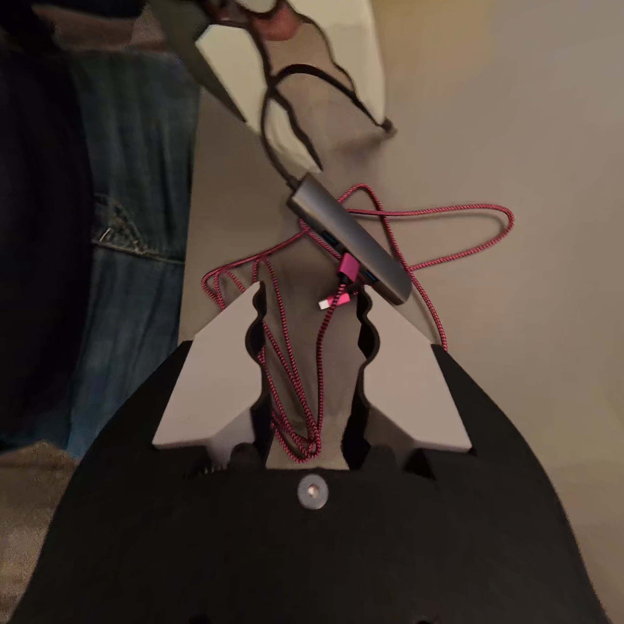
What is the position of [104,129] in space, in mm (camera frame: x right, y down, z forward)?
(-205, -180, 258)

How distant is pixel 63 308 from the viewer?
217 mm

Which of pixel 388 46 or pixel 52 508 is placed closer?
pixel 388 46

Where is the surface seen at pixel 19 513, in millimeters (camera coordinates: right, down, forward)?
(-1027, 706, 920)

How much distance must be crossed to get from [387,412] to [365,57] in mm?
176

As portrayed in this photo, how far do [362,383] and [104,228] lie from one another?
291 millimetres

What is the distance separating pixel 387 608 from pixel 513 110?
34.1 cm

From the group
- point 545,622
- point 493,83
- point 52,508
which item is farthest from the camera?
point 52,508

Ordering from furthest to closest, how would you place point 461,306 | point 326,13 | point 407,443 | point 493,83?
1. point 493,83
2. point 461,306
3. point 326,13
4. point 407,443

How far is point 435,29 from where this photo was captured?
259 millimetres

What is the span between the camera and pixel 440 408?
2.75 inches

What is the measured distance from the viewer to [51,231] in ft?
0.657

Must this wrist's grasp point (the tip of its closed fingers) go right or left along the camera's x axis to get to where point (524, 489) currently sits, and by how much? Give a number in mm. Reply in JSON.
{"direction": "right", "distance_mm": 43}

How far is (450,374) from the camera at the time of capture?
0.080 meters

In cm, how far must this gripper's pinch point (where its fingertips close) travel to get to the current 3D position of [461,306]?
12.9

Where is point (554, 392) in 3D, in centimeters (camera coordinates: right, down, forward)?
(17.5, 5.8, 18.8)

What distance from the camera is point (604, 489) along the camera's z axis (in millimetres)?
174

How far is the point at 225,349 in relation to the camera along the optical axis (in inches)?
3.47

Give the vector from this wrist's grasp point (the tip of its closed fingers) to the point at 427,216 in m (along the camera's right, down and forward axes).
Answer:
(0.098, -0.067, 0.071)

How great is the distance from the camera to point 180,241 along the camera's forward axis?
29.1 centimetres

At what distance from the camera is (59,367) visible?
0.232m

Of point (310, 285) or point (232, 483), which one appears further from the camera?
point (310, 285)

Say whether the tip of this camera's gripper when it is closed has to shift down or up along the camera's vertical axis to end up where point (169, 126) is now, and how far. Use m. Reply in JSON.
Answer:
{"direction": "up", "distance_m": 0.182}

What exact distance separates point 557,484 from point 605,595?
6.5 centimetres

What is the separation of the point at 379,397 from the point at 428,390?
0.049 ft

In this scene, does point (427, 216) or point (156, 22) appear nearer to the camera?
point (156, 22)

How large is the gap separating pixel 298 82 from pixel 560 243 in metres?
0.281
